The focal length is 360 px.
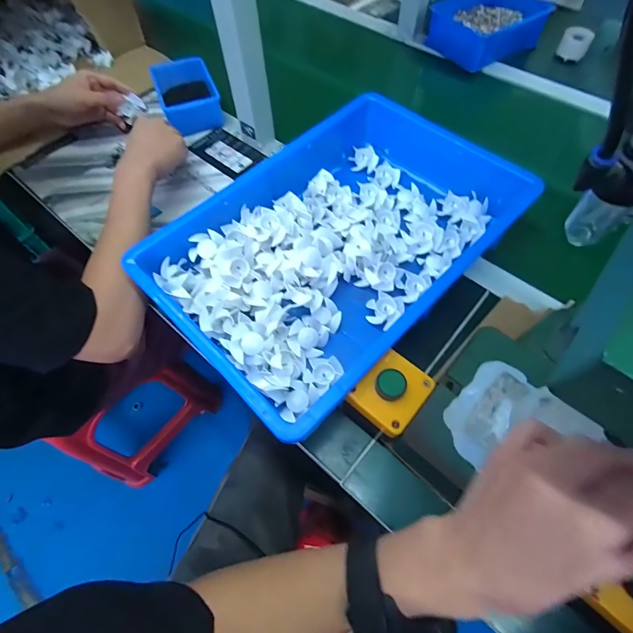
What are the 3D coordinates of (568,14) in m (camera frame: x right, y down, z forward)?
(0.477, -0.572, 0.691)

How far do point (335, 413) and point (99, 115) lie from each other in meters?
0.64

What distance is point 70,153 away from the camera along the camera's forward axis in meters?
0.62

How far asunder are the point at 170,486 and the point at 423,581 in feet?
3.57

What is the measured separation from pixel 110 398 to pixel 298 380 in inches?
18.81

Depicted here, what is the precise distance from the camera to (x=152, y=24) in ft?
4.44

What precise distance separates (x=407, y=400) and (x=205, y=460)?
38.46 inches

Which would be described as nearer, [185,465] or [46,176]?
[46,176]

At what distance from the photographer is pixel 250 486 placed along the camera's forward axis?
0.54 metres

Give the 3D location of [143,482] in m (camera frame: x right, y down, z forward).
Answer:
(-0.496, 0.477, 1.045)

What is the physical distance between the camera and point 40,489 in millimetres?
1058

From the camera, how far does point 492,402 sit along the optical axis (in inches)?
12.96

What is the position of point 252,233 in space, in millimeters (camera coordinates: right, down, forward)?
(-82, -107, 468)

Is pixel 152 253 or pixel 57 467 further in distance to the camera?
pixel 57 467

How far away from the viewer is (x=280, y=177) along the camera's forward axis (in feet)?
1.64

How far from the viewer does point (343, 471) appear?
375mm

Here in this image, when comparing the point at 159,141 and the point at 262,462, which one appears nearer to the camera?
the point at 159,141

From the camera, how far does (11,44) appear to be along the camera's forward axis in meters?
0.69

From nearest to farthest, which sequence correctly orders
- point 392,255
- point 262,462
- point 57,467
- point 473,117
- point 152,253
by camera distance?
point 152,253
point 392,255
point 262,462
point 473,117
point 57,467

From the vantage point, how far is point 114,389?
68.3 cm

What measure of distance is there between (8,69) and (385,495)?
93.6cm

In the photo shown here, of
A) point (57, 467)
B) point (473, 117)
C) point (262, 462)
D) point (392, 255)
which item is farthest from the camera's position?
point (57, 467)

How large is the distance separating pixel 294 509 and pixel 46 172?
2.237ft
